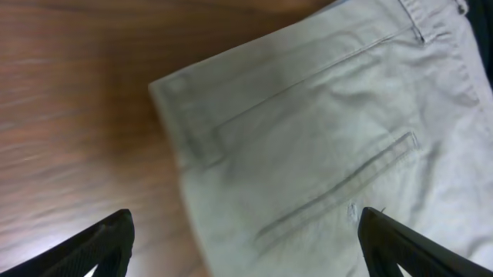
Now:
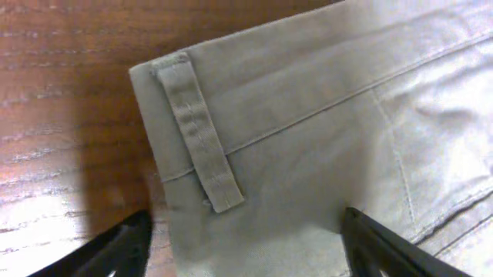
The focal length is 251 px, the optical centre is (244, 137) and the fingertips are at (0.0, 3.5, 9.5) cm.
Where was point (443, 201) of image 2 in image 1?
[358, 153]
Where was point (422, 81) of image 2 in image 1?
[333, 75]
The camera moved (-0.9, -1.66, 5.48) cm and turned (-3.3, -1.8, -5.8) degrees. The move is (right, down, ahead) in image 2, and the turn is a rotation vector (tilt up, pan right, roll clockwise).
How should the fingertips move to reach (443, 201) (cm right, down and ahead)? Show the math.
Match in image 1: (358, 153)
Lens distortion: small
With the camera's turn undone = (358, 153) rotated by (3.3, 1.8, 5.8) degrees = (366, 151)
Shift in x = 366 - 443 = -77 px
Pixels from centre = 366 - 244 = 122 px
Depth = (focal length × move right - pixels from centre × move ahead) / shift = (251 × (-0.9) - 122 × 5.48) / (-77) = (-225.9 - 668.56) / (-77) = -894.46 / (-77) = 11.6 cm
Right of the camera = (x - centre x) × depth / focal length = (443 - 244) × 11.6 / 251 = 9.2 cm
Down from the camera = (y - centre y) × depth / focal length = (201 - 137) × 11.6 / 251 = 3.0 cm
From the fingertips = (right, down, depth) - fingertips = (9.2, 3.0, 11.6) - (0.0, 3.5, 9.5) = (9.2, -0.5, 2.1) cm
Between the fingers? no
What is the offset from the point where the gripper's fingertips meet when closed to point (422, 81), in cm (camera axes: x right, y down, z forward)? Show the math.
Match in image 1: (333, 75)
Lens distortion: small
With the camera's turn undone = (333, 75) rotated by (3.3, 1.8, 5.8) degrees = (350, 69)
Shift in x = 350 - 422 = -72 px
Pixels from centre = 350 - 244 = 106 px
Depth = (focal length × move right - pixels from centre × move ahead) / shift = (251 × (-0.9) - 106 × 5.48) / (-72) = (-225.9 - 580.88) / (-72) = -806.78 / (-72) = 11.2 cm
Right of the camera ≈ 8.1 cm
Down from the camera ≈ -2.6 cm
From the fingertips = (right, down, depth) - fingertips = (8.1, -2.6, 11.2) - (0.0, 3.5, 9.5) = (8.1, -6.1, 1.7) cm
Between the fingers? no
